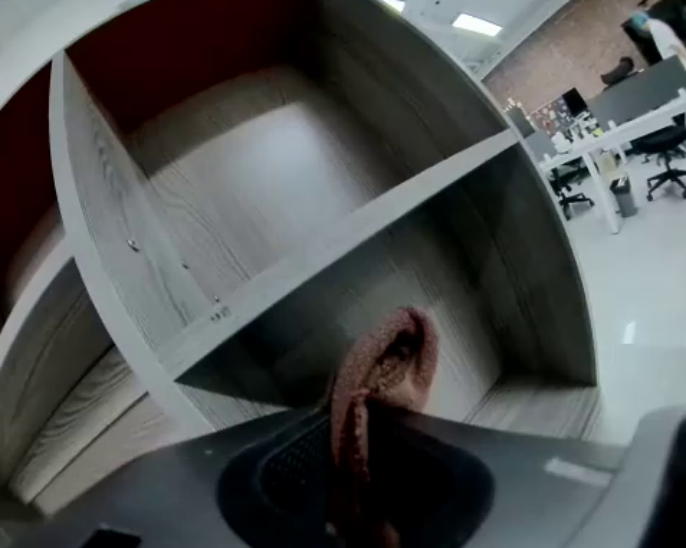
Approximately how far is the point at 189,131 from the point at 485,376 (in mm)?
476

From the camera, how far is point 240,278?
0.615ft

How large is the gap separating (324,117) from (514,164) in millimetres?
209

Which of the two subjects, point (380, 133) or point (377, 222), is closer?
point (377, 222)

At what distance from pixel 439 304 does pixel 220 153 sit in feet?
0.96

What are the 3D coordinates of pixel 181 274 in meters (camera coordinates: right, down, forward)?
(-0.116, -0.002, 0.136)

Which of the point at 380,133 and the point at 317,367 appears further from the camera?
the point at 380,133

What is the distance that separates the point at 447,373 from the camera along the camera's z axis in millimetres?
231

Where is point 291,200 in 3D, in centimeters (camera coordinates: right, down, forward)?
(-5.1, -7.4, 21.1)

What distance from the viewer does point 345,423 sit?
0.09 meters

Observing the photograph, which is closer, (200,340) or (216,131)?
(200,340)

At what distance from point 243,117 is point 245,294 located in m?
0.25

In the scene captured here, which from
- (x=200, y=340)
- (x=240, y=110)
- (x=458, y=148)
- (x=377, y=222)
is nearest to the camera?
(x=200, y=340)

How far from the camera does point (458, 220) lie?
0.23 meters

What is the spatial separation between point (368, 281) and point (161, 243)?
0.601ft

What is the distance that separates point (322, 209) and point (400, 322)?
0.509 feet

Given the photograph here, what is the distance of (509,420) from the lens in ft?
0.62

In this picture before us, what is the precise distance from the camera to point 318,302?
0.673 ft

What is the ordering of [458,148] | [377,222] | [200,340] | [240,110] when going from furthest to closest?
[240,110]
[458,148]
[377,222]
[200,340]

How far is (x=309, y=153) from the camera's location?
8.82 inches

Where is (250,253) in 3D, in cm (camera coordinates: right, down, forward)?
(-8.5, -2.0, 19.3)

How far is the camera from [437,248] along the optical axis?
247 millimetres

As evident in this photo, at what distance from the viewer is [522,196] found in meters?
0.15
